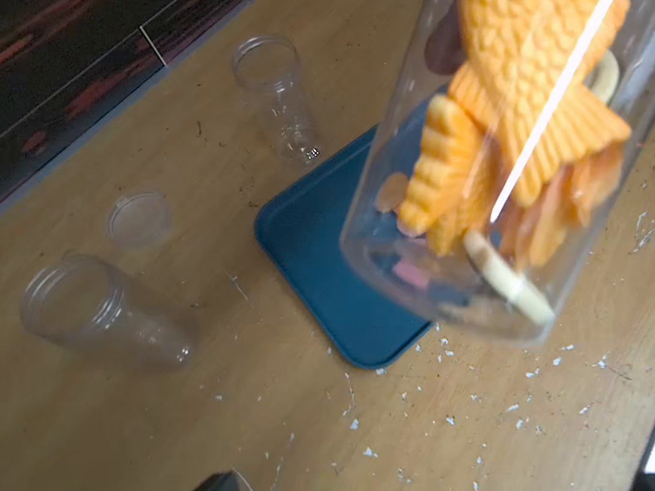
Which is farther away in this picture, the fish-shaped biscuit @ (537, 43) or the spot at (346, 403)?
The spot at (346, 403) lies farther out.
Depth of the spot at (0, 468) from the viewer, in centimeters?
Maybe 43.3 centimeters.
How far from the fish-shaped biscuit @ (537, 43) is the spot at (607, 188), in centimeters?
My estimate is 3.5 centimeters.
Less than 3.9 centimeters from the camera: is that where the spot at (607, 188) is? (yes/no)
No
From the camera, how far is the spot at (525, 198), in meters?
Looks like 0.086 meters.
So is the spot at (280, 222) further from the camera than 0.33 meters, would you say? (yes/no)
Yes
